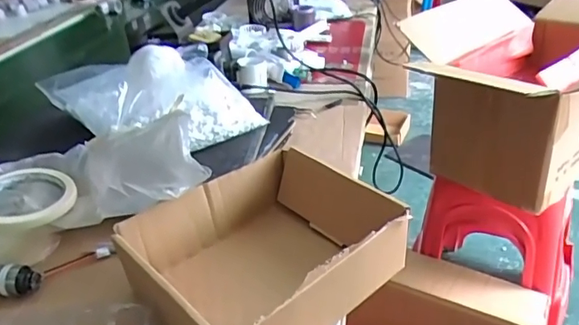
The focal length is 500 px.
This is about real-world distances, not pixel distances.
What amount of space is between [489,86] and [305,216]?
411 mm

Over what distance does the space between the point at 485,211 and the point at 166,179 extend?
79.0cm

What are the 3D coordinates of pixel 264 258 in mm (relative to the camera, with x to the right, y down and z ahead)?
(-26, 99, 513)

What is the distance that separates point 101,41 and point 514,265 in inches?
52.93

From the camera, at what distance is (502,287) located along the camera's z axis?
41.41 inches

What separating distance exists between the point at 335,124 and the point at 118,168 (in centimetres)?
38.1

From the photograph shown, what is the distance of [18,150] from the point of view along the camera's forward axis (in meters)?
0.683

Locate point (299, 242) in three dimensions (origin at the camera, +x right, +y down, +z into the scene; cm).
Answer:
(1.1, 8.5, 53.0)

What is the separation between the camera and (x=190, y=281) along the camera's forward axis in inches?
18.94

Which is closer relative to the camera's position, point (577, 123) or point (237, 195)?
point (237, 195)

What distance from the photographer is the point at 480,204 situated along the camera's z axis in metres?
1.040

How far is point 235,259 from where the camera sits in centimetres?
51.5

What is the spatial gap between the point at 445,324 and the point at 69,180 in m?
0.773

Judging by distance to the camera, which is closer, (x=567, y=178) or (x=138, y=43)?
(x=138, y=43)

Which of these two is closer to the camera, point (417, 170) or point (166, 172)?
point (166, 172)

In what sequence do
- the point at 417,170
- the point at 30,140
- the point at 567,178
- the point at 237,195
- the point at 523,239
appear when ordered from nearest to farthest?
the point at 237,195
the point at 30,140
the point at 567,178
the point at 523,239
the point at 417,170

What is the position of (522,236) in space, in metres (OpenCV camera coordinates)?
(0.501, 0.160, 1.052)

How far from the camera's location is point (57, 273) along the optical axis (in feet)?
1.638

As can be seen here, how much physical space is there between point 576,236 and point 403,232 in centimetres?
136.3

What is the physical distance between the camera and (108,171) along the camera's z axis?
47.5cm

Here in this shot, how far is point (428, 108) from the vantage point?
2361 mm

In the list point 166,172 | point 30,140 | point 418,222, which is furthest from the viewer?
point 418,222

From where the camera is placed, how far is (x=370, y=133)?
2036 mm
